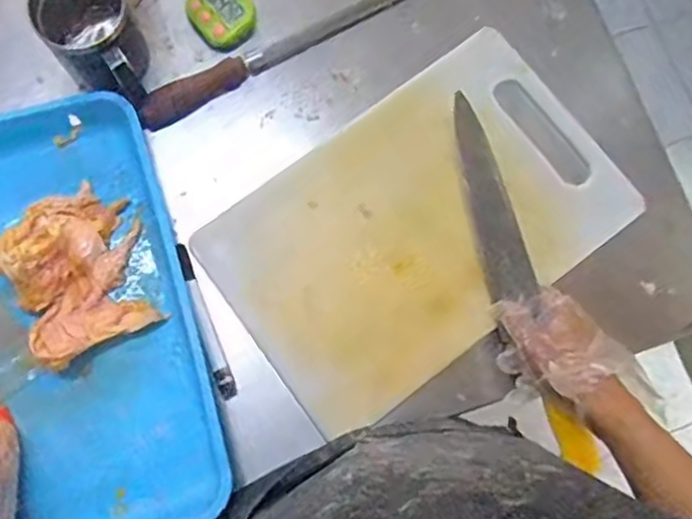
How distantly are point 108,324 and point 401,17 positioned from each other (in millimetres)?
451

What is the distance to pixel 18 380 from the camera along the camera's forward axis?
1.896ft

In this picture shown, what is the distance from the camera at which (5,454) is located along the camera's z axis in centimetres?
52.3

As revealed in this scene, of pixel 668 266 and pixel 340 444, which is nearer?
pixel 340 444

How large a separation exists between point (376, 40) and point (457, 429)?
41.4 centimetres

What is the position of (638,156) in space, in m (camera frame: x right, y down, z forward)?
(0.303, -0.108, 0.712)

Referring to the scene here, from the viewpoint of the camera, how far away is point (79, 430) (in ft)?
1.92

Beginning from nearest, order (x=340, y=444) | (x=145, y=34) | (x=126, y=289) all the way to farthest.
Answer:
(x=340, y=444), (x=126, y=289), (x=145, y=34)

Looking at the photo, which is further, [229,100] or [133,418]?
[229,100]

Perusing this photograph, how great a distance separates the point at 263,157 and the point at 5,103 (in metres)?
0.32

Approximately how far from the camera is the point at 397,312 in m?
0.64

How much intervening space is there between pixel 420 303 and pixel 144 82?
36.8 centimetres

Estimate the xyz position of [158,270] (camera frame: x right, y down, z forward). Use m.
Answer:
(-0.180, 0.011, 0.613)

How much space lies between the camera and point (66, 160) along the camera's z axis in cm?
63.2

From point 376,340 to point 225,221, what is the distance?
0.18m

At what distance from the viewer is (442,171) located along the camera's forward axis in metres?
0.67

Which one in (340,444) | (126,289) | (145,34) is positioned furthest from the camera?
(145,34)

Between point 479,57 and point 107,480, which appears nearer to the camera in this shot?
point 107,480

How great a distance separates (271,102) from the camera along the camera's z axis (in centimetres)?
67.3

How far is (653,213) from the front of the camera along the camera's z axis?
69.1 centimetres

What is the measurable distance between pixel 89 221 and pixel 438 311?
347mm

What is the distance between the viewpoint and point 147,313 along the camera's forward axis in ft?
1.93

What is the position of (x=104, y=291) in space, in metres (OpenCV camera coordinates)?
(-0.230, 0.031, 0.603)
